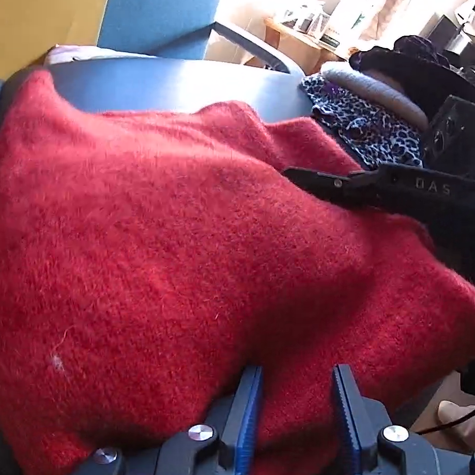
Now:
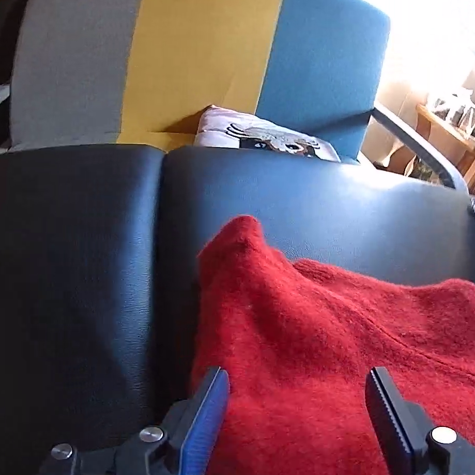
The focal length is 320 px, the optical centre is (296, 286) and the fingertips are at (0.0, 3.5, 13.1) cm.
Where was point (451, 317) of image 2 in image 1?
[221, 117]
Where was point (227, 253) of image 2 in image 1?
[17, 102]
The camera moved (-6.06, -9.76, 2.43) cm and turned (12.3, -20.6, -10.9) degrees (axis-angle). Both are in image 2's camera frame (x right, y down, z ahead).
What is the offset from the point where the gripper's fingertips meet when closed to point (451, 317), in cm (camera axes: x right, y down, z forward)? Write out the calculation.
Same point in image 1: (221, 117)
Lens distortion: too large to triangulate
Depth ≈ 20.2 cm
Right of the camera ≈ 10.7 cm
Down from the camera ≈ 2.1 cm
From the fingertips = (right, down, depth) - fingertips = (10.7, 2.1, 20.2) - (0.0, 3.5, 13.1) = (10.7, -1.4, 7.1) cm
Between the fingers? no
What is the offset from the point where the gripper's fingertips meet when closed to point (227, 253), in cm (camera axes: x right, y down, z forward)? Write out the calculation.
Same point in image 1: (17, 102)
Lens distortion: too large to triangulate
Depth ≈ 19.2 cm
Right of the camera = (x - centre x) × depth / focal length = (227 - 296) × 19.2 / 320 = -4.1 cm
Down from the camera = (y - centre y) × depth / focal length = (253 - 286) × 19.2 / 320 = -2.0 cm
From the fingertips = (right, down, depth) - fingertips = (-4.1, -2.0, 19.2) - (0.0, 3.5, 13.1) = (-4.1, -5.5, 6.1) cm
Between the fingers? no
